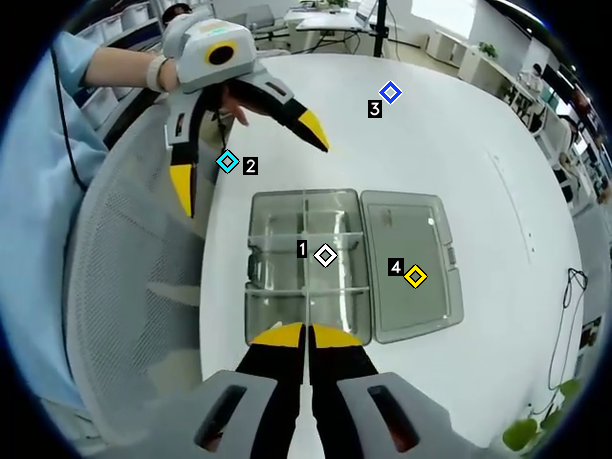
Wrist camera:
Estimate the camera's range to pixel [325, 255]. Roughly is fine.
Looks like 23 cm.

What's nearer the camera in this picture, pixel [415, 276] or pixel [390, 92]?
I'd say pixel [415, 276].

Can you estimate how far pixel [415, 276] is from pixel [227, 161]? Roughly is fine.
Somewhere around 32 cm.

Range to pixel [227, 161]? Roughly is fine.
30 cm or so.

